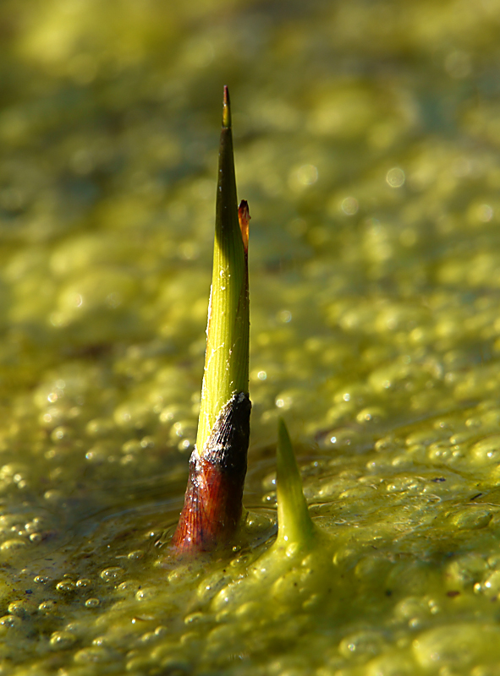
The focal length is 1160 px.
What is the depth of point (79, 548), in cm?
26.0
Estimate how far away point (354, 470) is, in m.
0.276
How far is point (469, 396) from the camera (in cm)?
29.9
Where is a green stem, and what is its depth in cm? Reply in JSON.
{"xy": [224, 297], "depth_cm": 21.1}
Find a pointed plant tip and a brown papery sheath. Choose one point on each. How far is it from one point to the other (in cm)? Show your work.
Pointed plant tip: pixel (226, 109), depth ≈ 20.6 cm
Brown papery sheath: pixel (216, 482), depth ≈ 22.7 cm
Offset in the image plane ≈ 6.9 cm
Depth offset = 22.7 − 20.6 = 2.1 cm
Straight-line distance = √(offset in the image plane² + depth offset²) = √(6.9² + 2.1²) = 7.2 cm
